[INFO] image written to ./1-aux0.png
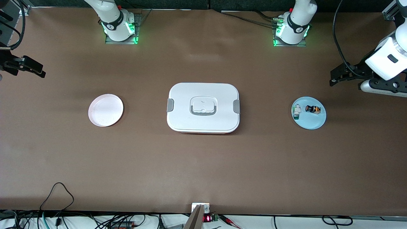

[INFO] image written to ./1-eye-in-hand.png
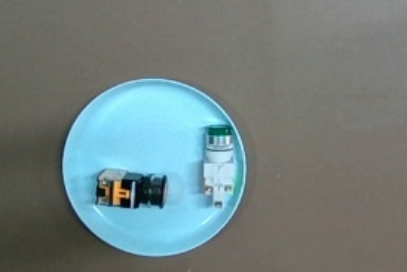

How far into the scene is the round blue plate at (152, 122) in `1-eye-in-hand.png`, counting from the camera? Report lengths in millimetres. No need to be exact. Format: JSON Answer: {"value_mm": 589}
